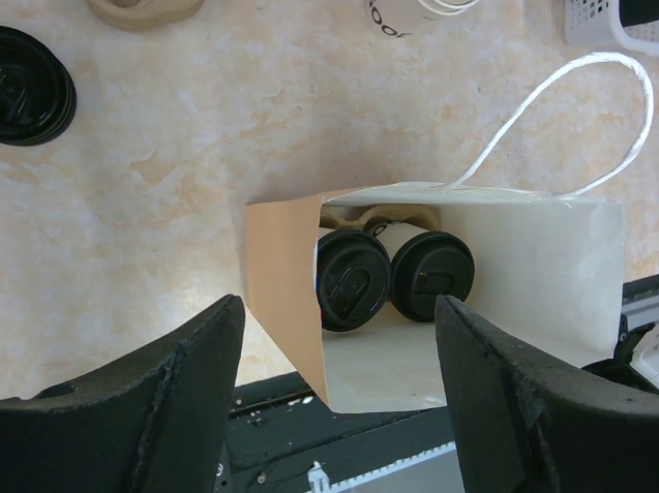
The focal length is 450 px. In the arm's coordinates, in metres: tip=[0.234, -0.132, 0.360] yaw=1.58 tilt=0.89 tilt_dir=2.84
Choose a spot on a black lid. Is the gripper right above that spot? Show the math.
Black lid: at (3, 82)
Going straight down, the gripper lands at: (222, 251)
Error right in the picture: about -0.182 m
Error up in the picture: about 0.146 m
Picture right, in the arm's axes = (cos(yaw), sin(yaw)) = (cos(1.58), sin(1.58)) = (-0.009, 1.000)
Picture up, in the arm's axes = (-sin(yaw), cos(yaw)) = (-1.000, -0.009)
Move = error right * picture right + error up * picture up = -0.182 * (-0.009, 1.000) + 0.146 * (-1.000, -0.009) = (-0.144, -0.183) m
Goal = tip + move = (0.234, -0.132) + (-0.144, -0.183) = (0.090, -0.315) m
Length of the move = sqrt((-0.144)^2 + (-0.183)^2) = 0.233 m
Lined up (within 0.02 m)? 0.233 >= 0.02, so no
